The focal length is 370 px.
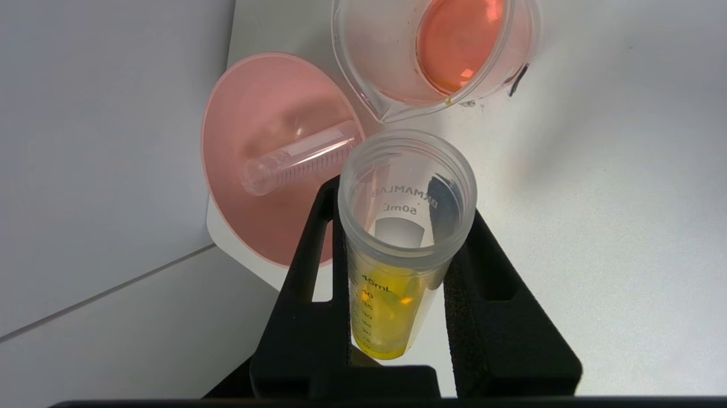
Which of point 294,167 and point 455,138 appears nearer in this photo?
point 455,138

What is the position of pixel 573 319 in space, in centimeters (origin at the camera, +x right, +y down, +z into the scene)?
(15.0, 8.3, 26.2)

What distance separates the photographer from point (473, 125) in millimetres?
258

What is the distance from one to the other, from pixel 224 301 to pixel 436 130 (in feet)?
1.447

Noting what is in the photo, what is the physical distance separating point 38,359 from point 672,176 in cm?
49.9

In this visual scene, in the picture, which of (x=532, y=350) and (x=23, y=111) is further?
(x=23, y=111)

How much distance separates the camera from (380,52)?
0.211 meters

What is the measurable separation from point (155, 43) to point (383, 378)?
31.3 centimetres

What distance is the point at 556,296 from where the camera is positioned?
0.263 meters

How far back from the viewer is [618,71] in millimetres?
210

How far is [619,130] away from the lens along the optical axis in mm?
217

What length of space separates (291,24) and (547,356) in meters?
0.310

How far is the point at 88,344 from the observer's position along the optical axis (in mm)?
360

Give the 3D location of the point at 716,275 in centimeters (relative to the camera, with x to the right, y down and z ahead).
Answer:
(20.6, 4.2, 21.5)

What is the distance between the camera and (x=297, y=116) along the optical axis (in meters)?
0.306

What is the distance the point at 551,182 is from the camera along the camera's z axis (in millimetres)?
244

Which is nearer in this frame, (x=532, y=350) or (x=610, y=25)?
(x=532, y=350)

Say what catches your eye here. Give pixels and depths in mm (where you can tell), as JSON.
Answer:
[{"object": "pink bowl", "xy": [244, 124], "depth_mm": 297}, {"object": "beaker", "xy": [398, 73]}, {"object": "clear empty tube", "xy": [301, 158]}]
